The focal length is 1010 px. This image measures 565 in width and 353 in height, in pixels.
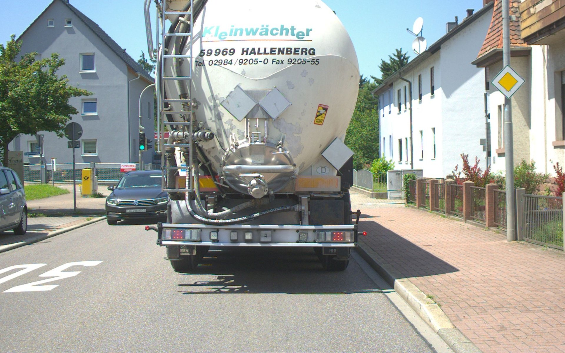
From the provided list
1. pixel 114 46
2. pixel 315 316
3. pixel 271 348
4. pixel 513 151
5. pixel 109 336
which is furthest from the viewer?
pixel 114 46

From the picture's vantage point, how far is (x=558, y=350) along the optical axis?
8039mm

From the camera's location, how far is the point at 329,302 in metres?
11.2

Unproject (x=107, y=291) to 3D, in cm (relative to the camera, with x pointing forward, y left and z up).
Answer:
(1226, 210, -143)

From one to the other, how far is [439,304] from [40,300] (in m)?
4.63

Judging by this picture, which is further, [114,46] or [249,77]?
[114,46]

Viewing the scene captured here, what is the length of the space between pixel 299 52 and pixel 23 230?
49.0 ft

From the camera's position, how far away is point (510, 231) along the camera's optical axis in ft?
60.2

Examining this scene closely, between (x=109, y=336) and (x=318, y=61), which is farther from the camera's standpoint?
(x=318, y=61)

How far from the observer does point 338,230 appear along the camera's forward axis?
37.6ft

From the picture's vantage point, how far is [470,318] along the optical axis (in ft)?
31.0

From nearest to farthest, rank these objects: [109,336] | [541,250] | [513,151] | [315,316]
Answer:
1. [109,336]
2. [315,316]
3. [541,250]
4. [513,151]

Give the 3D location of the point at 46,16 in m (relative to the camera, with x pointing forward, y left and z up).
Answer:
(67.01, 15.53, 10.33)

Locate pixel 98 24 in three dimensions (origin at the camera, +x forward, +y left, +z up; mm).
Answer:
(67829, 12254, 9899)

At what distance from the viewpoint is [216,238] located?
1145cm

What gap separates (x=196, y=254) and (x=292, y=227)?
2.16 meters

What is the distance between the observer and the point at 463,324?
925 cm

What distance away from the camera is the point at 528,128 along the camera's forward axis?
27.5m

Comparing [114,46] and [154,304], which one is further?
[114,46]

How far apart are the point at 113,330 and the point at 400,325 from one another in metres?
2.71

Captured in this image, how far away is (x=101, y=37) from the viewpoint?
67.6 meters

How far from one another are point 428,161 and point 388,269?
3573 cm

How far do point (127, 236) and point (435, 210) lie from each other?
8.70 m
